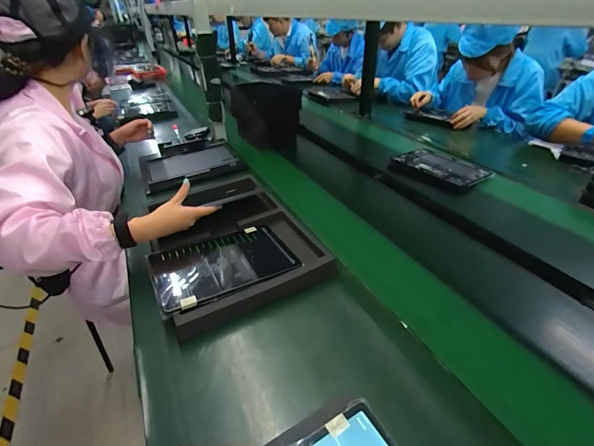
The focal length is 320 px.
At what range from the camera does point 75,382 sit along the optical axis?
1273mm

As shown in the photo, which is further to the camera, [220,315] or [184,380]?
[220,315]

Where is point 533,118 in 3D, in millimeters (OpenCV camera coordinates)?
(826, -363, 1122)

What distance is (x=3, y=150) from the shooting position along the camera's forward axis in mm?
616

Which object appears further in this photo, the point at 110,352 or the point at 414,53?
the point at 414,53

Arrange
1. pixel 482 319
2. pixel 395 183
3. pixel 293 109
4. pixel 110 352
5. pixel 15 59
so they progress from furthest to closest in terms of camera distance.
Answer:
pixel 110 352, pixel 293 109, pixel 395 183, pixel 15 59, pixel 482 319

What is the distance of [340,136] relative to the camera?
59.76 inches

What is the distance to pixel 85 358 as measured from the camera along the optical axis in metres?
1.337

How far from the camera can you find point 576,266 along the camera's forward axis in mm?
730

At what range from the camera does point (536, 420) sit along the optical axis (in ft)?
1.338

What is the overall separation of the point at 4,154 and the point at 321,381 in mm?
714

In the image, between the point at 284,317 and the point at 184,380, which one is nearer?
the point at 184,380

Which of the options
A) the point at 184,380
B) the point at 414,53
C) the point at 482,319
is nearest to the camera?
the point at 184,380

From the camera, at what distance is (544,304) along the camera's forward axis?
0.545m

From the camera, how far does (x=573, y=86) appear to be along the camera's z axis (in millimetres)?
1096

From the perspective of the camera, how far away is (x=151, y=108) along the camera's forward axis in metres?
1.691

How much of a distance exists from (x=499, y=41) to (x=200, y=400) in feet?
4.714

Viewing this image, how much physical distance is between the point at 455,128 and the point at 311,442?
4.272 feet

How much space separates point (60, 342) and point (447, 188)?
1.621m

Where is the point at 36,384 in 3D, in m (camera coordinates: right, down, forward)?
(-1.013, 0.627, 1.252)

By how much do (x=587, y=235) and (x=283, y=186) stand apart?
0.808m

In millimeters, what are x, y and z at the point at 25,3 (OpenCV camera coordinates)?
(-530, -428, 628)

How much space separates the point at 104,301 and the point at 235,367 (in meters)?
0.626
